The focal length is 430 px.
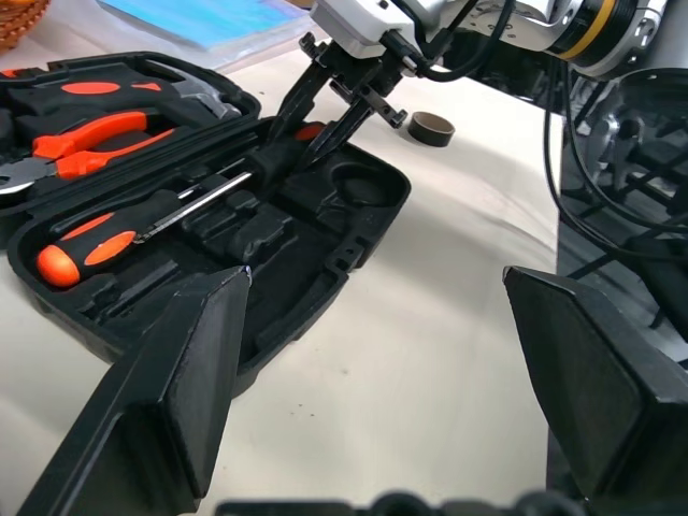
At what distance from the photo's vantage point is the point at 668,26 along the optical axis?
280 millimetres

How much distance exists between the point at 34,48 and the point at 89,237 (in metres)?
0.29

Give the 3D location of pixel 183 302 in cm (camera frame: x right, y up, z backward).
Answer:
(-2.9, -0.8, -7.6)

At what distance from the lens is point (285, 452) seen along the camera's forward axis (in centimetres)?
18.3

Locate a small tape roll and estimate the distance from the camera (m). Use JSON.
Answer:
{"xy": [431, 127], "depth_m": 0.484}

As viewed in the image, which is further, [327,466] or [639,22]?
[639,22]

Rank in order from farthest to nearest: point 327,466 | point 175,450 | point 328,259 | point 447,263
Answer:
point 447,263
point 328,259
point 327,466
point 175,450

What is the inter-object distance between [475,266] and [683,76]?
0.613 ft

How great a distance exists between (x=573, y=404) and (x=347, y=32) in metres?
0.23

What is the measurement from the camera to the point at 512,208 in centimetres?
40.4

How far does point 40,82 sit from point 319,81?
0.635 feet

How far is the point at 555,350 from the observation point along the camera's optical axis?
81mm

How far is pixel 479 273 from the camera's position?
1.032 feet

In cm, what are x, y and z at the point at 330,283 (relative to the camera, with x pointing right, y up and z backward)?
(-0.7, -1.3, -23.9)

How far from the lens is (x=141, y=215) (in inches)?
9.04

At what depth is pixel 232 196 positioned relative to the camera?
0.875 feet

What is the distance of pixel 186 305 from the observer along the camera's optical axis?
0.07 m

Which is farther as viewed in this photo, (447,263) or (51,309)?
(447,263)
